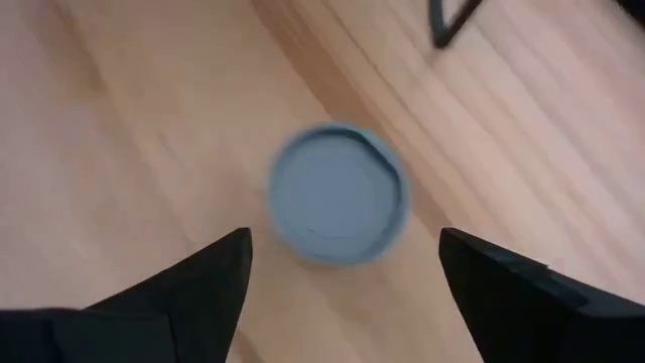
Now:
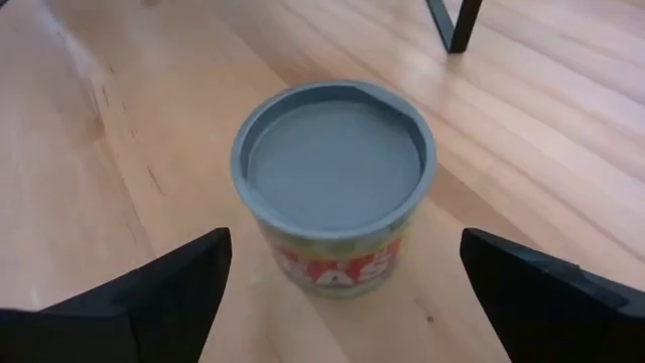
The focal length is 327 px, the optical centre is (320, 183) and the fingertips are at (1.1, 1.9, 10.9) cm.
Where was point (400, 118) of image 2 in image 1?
[385, 163]
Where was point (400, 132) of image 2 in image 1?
[384, 172]
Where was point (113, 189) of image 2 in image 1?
[128, 151]
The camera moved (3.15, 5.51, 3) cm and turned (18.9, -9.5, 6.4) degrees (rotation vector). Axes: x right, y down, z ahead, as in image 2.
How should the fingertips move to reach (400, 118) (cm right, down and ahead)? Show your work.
Match in image 1: (385, 163)
Lens distortion: small
With the camera's turn undone = (385, 163) rotated by (-18.9, 9.5, -6.4) degrees = (451, 264)
Shift in y = 264 − 118 = 146 px
Pixels from centre = 264 − 183 = 81 px
Depth = (focal length × move down − pixels from centre × move ahead) / shift = (327 × 5.51 − 81 × 3) / 146 = (1801.77 − 243) / 146 = 1558.77 / 146 = 10.7 cm
Right of the camera = (x − centre x) × depth / focal length = (400 − 320) × 10.7 / 327 = 2.6 cm
Down from the camera = (y − centre y) × depth / focal length = (118 − 183) × 10.7 / 327 = -2.1 cm
From the fingertips = (right, down, depth) − fingertips = (2.6, -2.1, 10.7) − (1.1, 1.9, 10.9) = (1.5, -4.0, -0.2) cm
Would the fingertips close on that exact spot? no
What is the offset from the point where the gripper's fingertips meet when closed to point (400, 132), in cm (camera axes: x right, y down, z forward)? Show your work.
Match in image 1: (384, 172)
Lens distortion: small
With the camera's turn undone = (384, 172) rotated by (-18.9, 9.5, -6.4) degrees = (452, 274)
Shift in y = 274 − 132 = 142 px
Pixels from centre = 274 − 183 = 91 px
Depth = (focal length × move down − pixels from centre × move ahead) / shift = (327 × 5.51 − 91 × 3) / 142 = (1801.77 − 273) / 142 = 1528.77 / 142 = 10.8 cm
Right of the camera = (x − centre x) × depth / focal length = (400 − 320) × 10.8 / 327 = 2.6 cm
Down from the camera = (y − centre y) × depth / focal length = (132 − 183) × 10.8 / 327 = -1.7 cm
From the fingertips = (right, down, depth) − fingertips = (2.6, -1.7, 10.8) − (1.1, 1.9, 10.9) = (1.5, -3.6, -0.1) cm
Would the fingertips close on that exact spot? no
